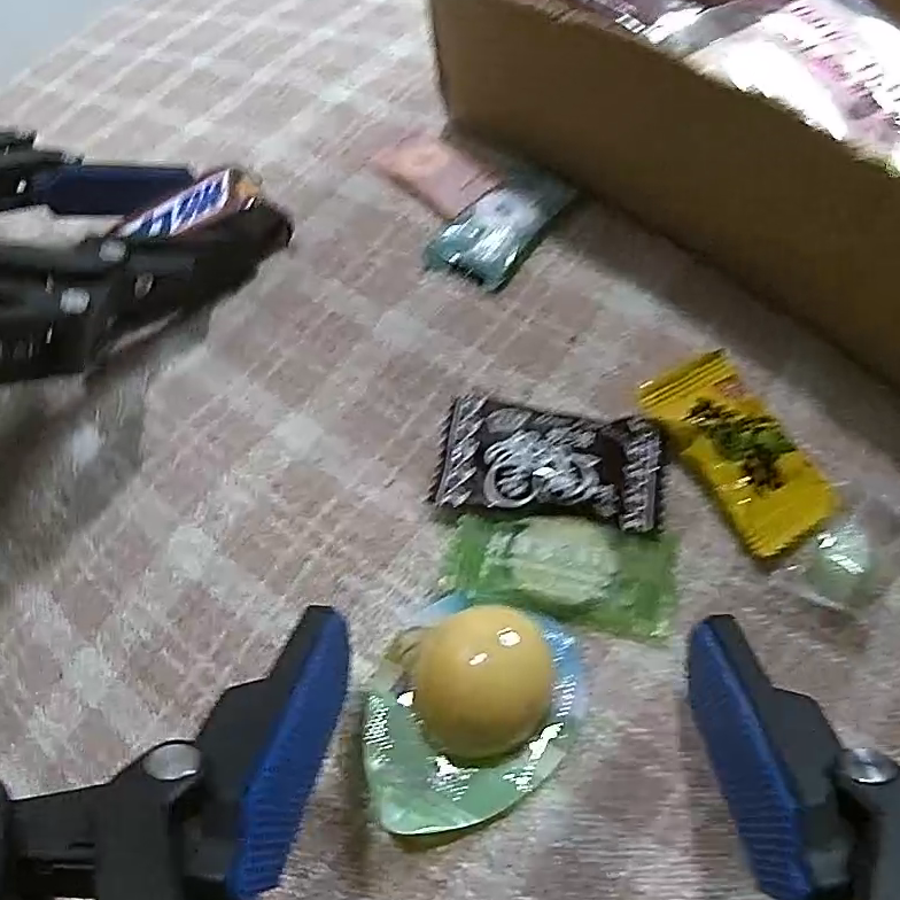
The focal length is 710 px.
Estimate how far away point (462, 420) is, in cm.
16.1
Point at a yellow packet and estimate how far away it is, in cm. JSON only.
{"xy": [743, 454], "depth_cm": 15.0}
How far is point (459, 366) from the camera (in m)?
0.18
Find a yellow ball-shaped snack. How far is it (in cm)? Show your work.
Location: (486, 665)
Opposite edges: (414, 707), (553, 659)
Size in the image = √((553 − 414)² + (707 − 659)²) = 147 px
True size ≈ 2.7 cm
Distance from the camera = focal length × true size ÷ size in the image = 710 × 2.7 ÷ 147 = 13.0 cm
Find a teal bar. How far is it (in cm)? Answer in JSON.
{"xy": [501, 230], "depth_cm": 19.3}
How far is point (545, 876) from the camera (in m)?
0.12
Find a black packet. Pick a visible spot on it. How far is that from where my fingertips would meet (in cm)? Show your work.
Where the fingertips would meet: pixel (516, 640), depth ≈ 12.9 cm
Black packet: pixel (553, 466), depth ≈ 15.1 cm
Forward = object depth − fingertip depth = 15.1 − 12.9 = 2.2 cm
Right of the fingertips ≈ 0.8 cm
Down from the fingertips ≈ -3.2 cm
Distance = √(forward² + right² + down²) = √(2.2² + 0.8² + (-3.2)²) = 4.0 cm
